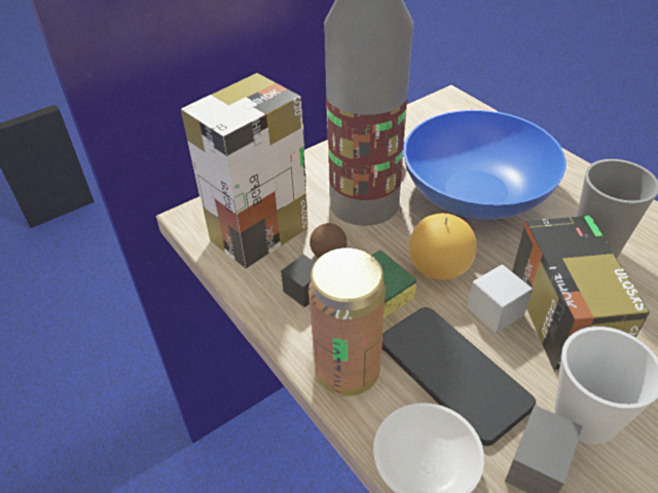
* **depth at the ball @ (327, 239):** 66.9 cm.
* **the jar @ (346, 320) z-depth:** 48.9 cm.
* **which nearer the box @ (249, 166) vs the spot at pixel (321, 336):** The spot at pixel (321, 336).
